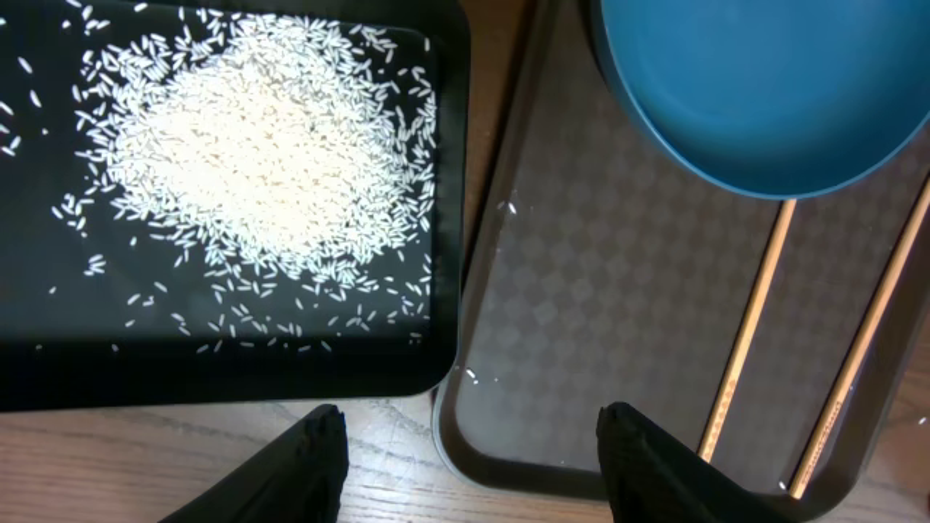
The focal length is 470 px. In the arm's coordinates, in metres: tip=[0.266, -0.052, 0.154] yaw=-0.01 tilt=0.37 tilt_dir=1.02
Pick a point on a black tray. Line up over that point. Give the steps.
Black tray: at (73, 372)
Where the gripper would land: (407, 282)
Offset right in the picture ≈ -0.161 m
Offset up in the picture ≈ -0.041 m
Picture right, in the arm's axes = (cos(yaw), sin(yaw)) = (cos(-0.01), sin(-0.01)) = (1.000, -0.010)
Picture up, in the arm's axes = (-sin(yaw), cos(yaw)) = (0.010, 1.000)
Move = offset right · picture right + offset up · picture up = -0.161 · (1.000, -0.010) + (-0.041) · (0.010, 1.000) = (-0.161, -0.039) m
New position = tip + move = (0.266, -0.052) + (-0.161, -0.039) = (0.105, -0.091) m
Length of the move = √((-0.161)² + (-0.039)²) = 0.166 m
Lined up to begin with (within 0.02 m)? 0.166 ≥ 0.02, so no
